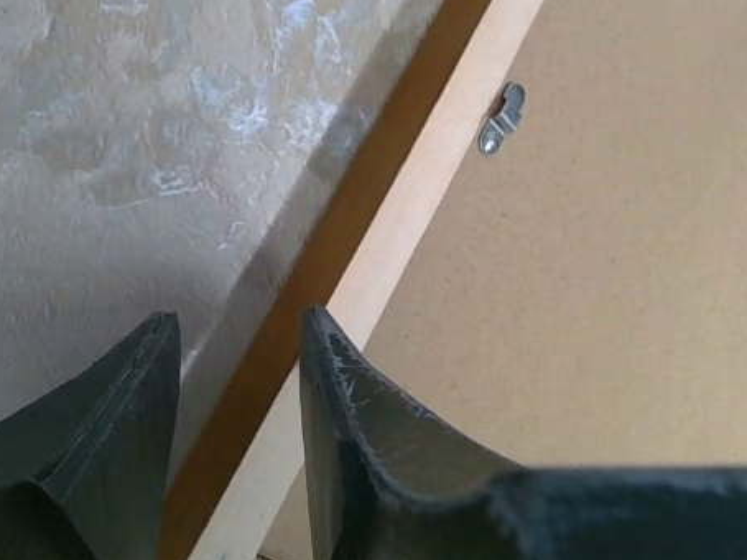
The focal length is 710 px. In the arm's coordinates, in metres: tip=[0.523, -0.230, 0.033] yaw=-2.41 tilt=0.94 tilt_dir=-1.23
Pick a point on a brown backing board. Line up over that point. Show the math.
Brown backing board: pixel (680, 295)
Spot straight below the gripper: (214, 315)
Offset right in the picture ≈ 0.179 m
Offset up in the picture ≈ -0.005 m, after correcting for the viewing angle (in raw pixels, the point is above the landing spot)
Picture right, in the arm's axes = (cos(yaw), sin(yaw)) = (cos(-2.41), sin(-2.41)) = (-0.744, -0.668)
Picture up, in the arm's axes = (-sin(yaw), cos(yaw)) = (0.668, -0.744)
Move = offset right × picture right + offset up × picture up = 0.179 × (-0.744, -0.668) + (-0.005) × (0.668, -0.744) = (-0.137, -0.116) m
New position = tip + move = (0.523, -0.230) + (-0.137, -0.116) = (0.386, -0.346) m
Distance to move = √((-0.137)² + (-0.116)²) = 0.180 m
Already lined up (within 0.02 m)? 0.180 ≥ 0.02, so no
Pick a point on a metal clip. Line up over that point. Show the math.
Metal clip: pixel (501, 124)
Spot straight below the gripper: (214, 315)
Offset right in the picture ≈ 0.083 m
Offset up in the picture ≈ 0.048 m
Picture right, in the arm's axes = (cos(yaw), sin(yaw)) = (cos(-2.41), sin(-2.41)) = (-0.744, -0.668)
Picture up, in the arm's axes = (-sin(yaw), cos(yaw)) = (0.668, -0.744)
Move = offset right × picture right + offset up × picture up = 0.083 × (-0.744, -0.668) + 0.048 × (0.668, -0.744) = (-0.030, -0.091) m
New position = tip + move = (0.523, -0.230) + (-0.030, -0.091) = (0.493, -0.321) m
Distance to move = √((-0.030)² + (-0.091)²) = 0.096 m
Already lined up (within 0.02 m)? 0.096 ≥ 0.02, so no
